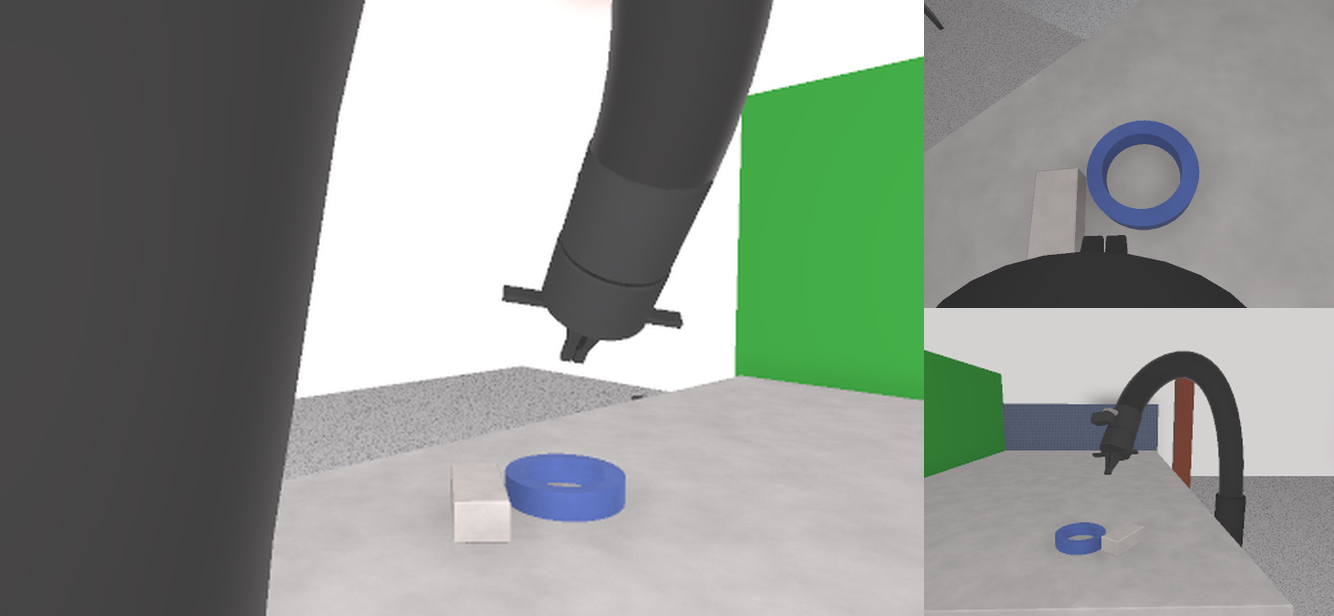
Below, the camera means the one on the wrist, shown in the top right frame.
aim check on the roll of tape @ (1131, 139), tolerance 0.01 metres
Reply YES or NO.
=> NO
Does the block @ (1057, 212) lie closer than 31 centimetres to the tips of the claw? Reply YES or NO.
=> YES
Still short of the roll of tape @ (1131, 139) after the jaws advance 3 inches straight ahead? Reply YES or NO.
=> YES
